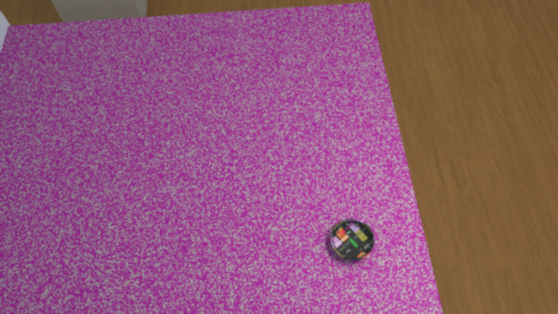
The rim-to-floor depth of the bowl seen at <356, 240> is 2.1 centimetres.
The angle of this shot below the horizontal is 60 degrees.
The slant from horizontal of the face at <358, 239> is 0 degrees.
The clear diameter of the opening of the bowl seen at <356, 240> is 9.1 centimetres.
